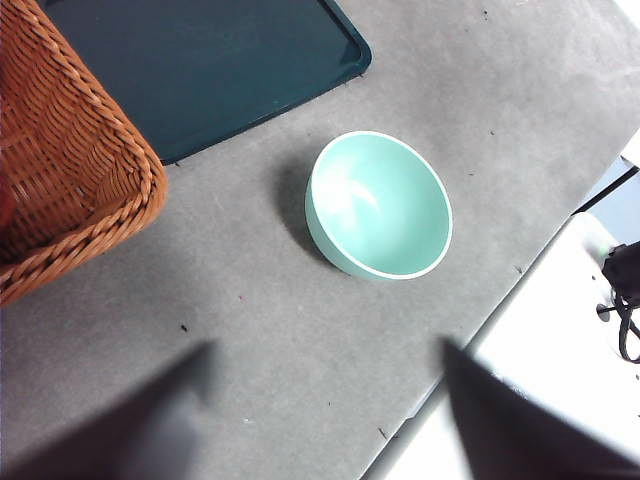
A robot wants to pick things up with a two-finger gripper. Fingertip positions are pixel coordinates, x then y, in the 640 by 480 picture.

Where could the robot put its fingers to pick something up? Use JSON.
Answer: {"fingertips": [[378, 234], [423, 287]]}

